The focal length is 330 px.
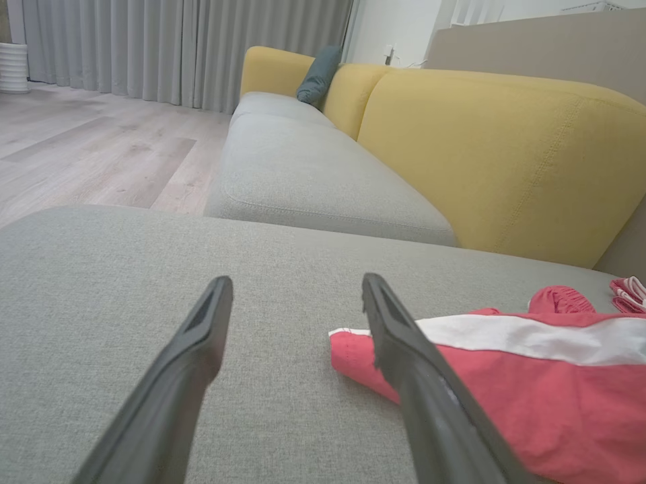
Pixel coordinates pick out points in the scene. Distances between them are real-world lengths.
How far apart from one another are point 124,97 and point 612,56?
3760mm

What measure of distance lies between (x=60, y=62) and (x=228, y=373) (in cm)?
417.4

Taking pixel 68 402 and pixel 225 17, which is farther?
pixel 225 17

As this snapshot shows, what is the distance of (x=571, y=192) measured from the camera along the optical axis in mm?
674

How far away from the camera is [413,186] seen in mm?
1064

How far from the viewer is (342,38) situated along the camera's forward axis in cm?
341.0

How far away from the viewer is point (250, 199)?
644 mm

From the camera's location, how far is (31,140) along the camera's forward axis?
1.590 meters

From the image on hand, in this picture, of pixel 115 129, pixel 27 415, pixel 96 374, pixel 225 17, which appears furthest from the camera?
pixel 225 17

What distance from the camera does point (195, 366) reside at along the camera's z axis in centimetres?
6.9

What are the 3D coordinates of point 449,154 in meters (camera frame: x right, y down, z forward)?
(0.335, -0.231, 0.912)

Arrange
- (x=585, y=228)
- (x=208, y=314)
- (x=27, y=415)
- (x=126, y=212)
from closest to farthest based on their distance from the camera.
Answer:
(x=208, y=314)
(x=27, y=415)
(x=126, y=212)
(x=585, y=228)

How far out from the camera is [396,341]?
0.262 feet

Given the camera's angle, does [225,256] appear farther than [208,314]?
Yes

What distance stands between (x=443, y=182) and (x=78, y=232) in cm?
83.9

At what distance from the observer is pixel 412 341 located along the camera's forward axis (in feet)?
0.256

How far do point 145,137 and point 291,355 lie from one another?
2.275 metres

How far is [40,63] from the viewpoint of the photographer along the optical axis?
9.718 ft

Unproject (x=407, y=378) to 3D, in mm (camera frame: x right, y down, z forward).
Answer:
(19, 32, 76)

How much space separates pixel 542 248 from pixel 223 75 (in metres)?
3.488

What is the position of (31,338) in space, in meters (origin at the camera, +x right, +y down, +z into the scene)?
(-0.212, 0.070, 0.214)

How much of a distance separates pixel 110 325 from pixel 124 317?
0.042 feet

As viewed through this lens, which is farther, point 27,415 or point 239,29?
point 239,29
